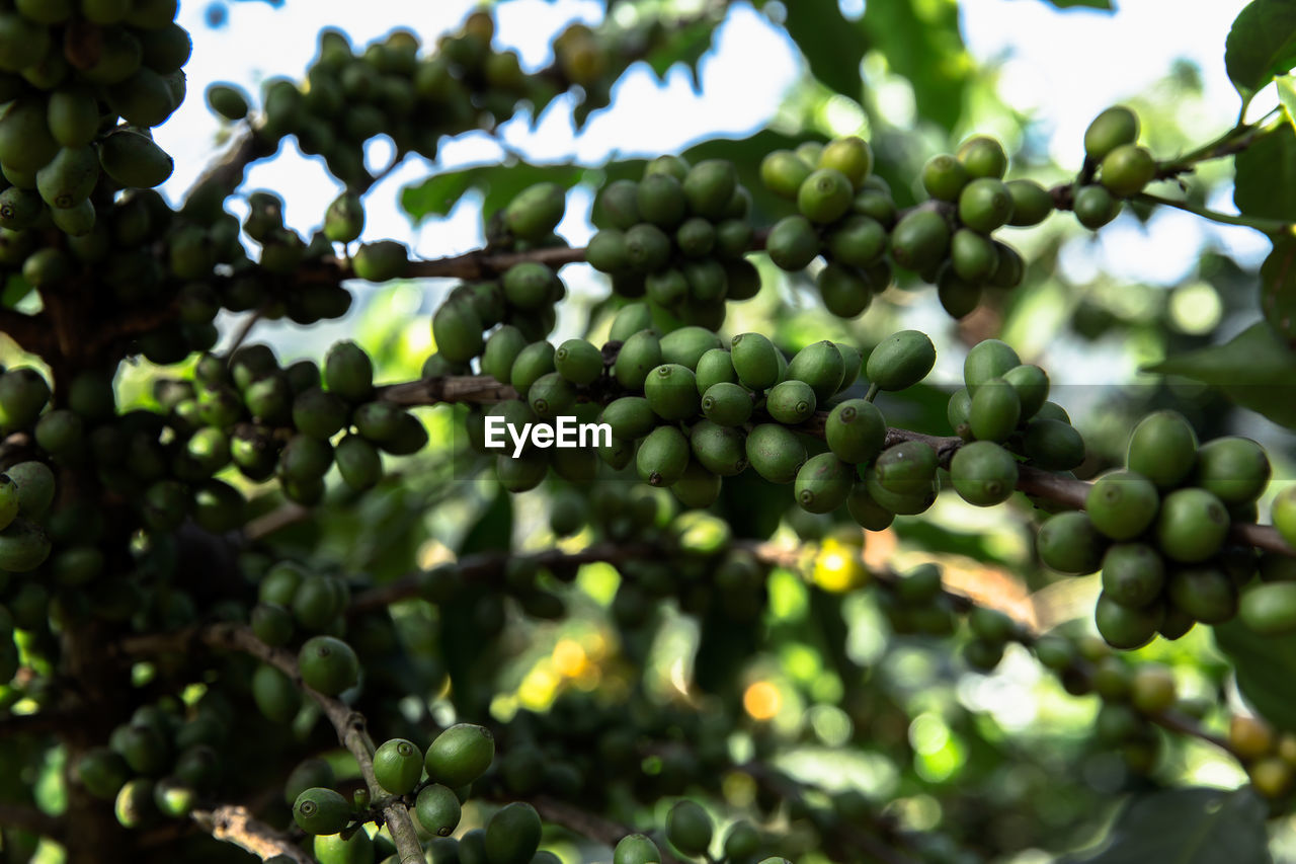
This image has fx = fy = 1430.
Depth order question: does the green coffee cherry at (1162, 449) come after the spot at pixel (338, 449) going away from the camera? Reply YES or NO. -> NO
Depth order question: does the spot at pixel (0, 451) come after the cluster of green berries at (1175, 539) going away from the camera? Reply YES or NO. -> YES
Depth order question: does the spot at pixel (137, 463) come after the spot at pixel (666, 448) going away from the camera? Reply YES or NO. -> YES
